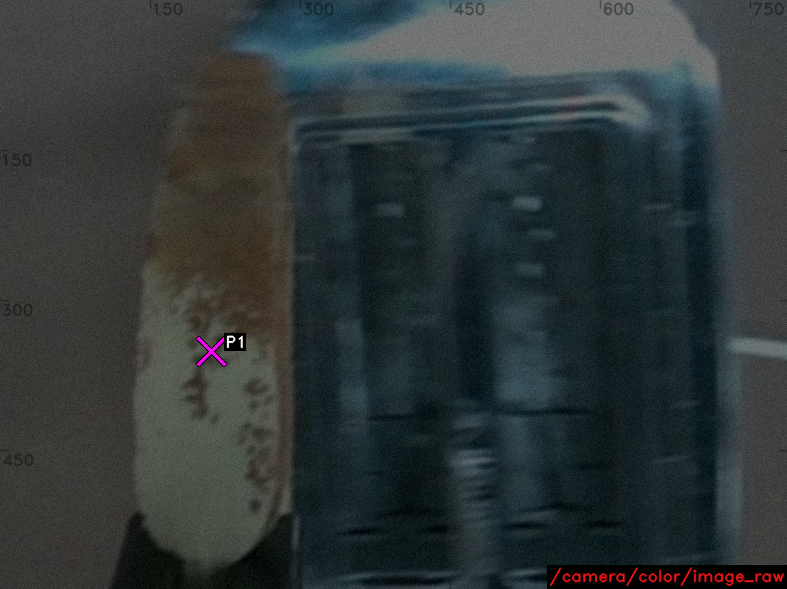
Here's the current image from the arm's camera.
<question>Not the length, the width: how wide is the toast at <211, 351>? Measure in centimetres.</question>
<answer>1.9 centimetres</answer>
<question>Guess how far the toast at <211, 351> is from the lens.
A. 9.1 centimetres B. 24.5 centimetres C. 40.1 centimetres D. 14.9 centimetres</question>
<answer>D.</answer>
